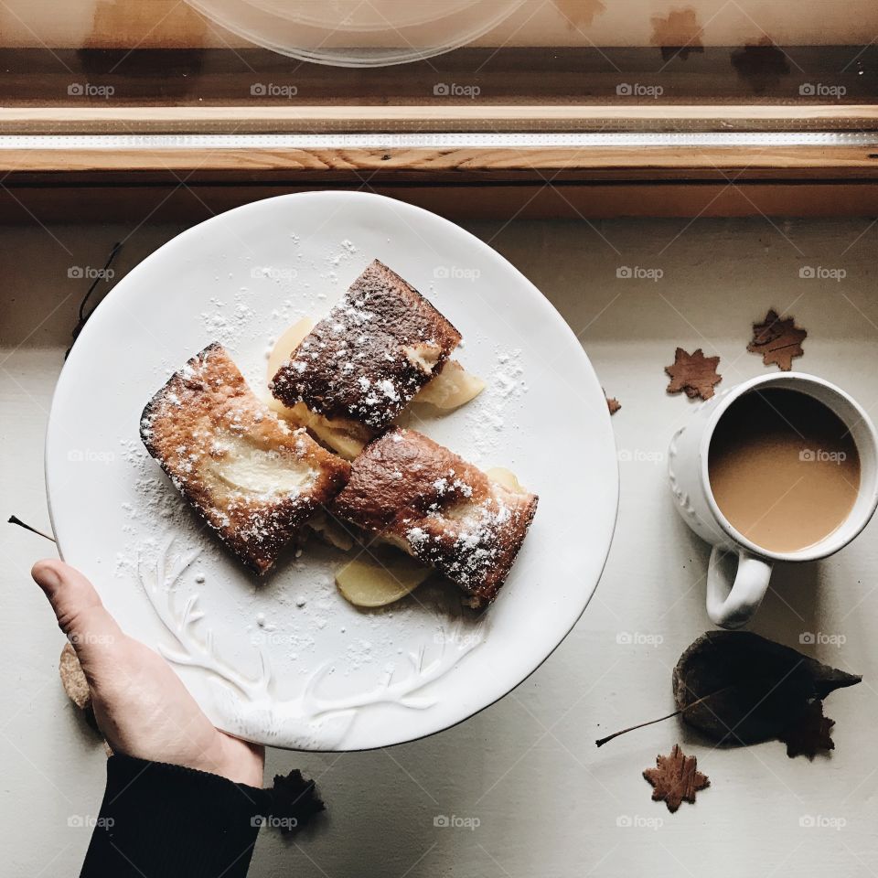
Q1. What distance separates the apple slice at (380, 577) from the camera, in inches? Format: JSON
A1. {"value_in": 23.3}

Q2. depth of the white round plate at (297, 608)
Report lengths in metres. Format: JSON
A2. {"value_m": 0.593}

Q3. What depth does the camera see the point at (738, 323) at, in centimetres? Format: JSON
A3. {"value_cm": 68.7}

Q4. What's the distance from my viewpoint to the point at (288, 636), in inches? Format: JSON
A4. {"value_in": 23.2}

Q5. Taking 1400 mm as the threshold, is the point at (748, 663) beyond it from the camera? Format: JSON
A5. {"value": false}

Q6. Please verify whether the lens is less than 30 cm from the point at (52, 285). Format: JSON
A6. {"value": false}

